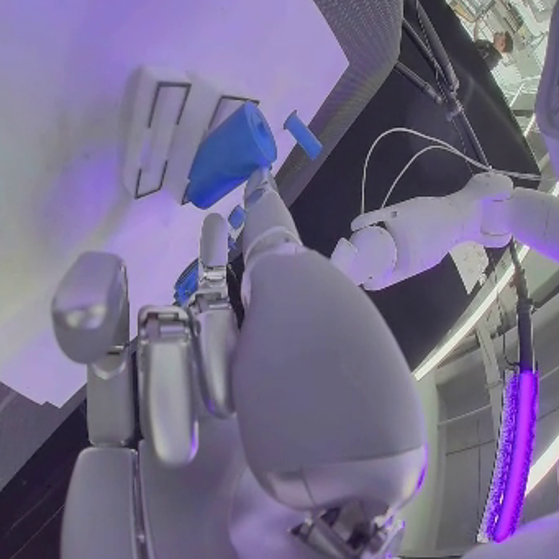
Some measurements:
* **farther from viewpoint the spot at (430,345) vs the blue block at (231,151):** spot at (430,345)
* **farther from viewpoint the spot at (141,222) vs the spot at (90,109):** spot at (141,222)
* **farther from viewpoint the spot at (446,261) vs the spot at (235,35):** spot at (446,261)
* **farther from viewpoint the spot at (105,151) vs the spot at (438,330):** spot at (438,330)
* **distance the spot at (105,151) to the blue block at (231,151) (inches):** 2.4
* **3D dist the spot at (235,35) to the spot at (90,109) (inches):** 3.1
